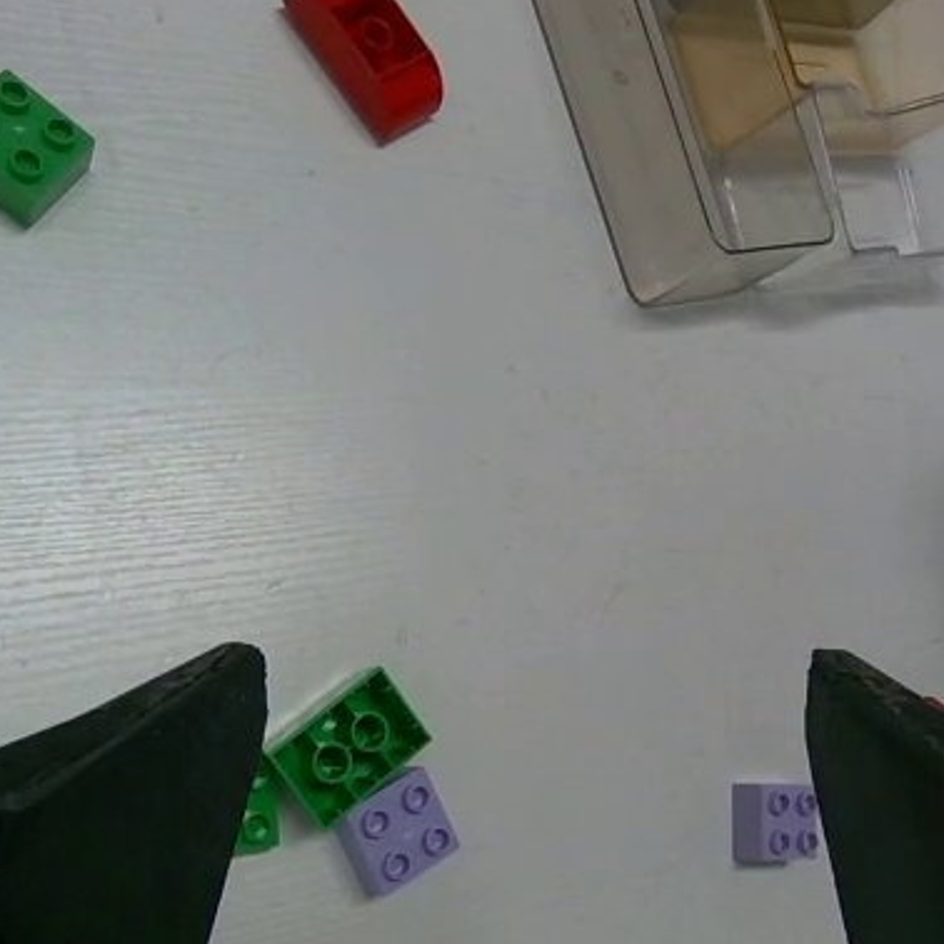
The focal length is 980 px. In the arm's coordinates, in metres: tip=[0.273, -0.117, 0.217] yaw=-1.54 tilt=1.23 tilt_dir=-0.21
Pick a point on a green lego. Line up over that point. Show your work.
Green lego: at (3, 143)
Spot straight below the gripper: (201, 754)
Error right in the picture ≈ -0.084 m
Error up in the picture ≈ 0.179 m
Picture right, in the arm's axes = (cos(yaw), sin(yaw)) = (cos(-1.54), sin(-1.54)) = (0.031, -1.000)
Picture up, in the arm's axes = (-sin(yaw), cos(yaw)) = (1.000, 0.031)
Move = error right * picture right + error up * picture up = -0.084 * (0.031, -1.000) + 0.179 * (1.000, 0.031) = (0.176, 0.090) m
Target = tip + move = (0.273, -0.117) + (0.176, 0.090) = (0.449, -0.027) m
Length of the move = sqrt(0.176^2 + 0.090^2) = 0.198 m
Lined up before the move (within 0.02 m)? 0.198 >= 0.02, so no
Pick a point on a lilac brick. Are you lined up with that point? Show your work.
Lilac brick: at (398, 835)
Spot straight below the gripper: (201, 754)
Error right in the picture ≈ 0.062 m
Error up in the picture ≈ -0.025 m
Picture right, in the arm's axes = (cos(yaw), sin(yaw)) = (cos(-1.54), sin(-1.54)) = (0.031, -1.000)
Picture up, in the arm's axes = (-sin(yaw), cos(yaw)) = (1.000, 0.031)
Move = error right * picture right + error up * picture up = 0.062 * (0.031, -1.000) + (-0.025) * (1.000, 0.031) = (-0.023, -0.063) m
Target = tip + move = (0.273, -0.117) + (-0.023, -0.063) = (0.250, -0.180) m
Length of the move = sqrt((-0.023)^2 + (-0.063)^2) = 0.067 m
Lined up (within 0.02 m)? 0.067 >= 0.02, so no
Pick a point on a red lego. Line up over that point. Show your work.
Red lego: at (353, 26)
Spot straight below the gripper: (201, 754)
Error right in the picture ≈ 0.023 m
Error up in the picture ≈ 0.280 m
Picture right, in the arm's axes = (cos(yaw), sin(yaw)) = (cos(-1.54), sin(-1.54)) = (0.031, -1.000)
Picture up, in the arm's axes = (-sin(yaw), cos(yaw)) = (1.000, 0.031)
Move = error right * picture right + error up * picture up = 0.023 * (0.031, -1.000) + 0.280 * (1.000, 0.031) = (0.281, -0.014) m
Target = tip + move = (0.273, -0.117) + (0.281, -0.014) = (0.554, -0.131) m
Length of the move = sqrt(0.281^2 + (-0.014)^2) = 0.281 m
Lined up before the move (within 0.02 m)? 0.281 >= 0.02, so no
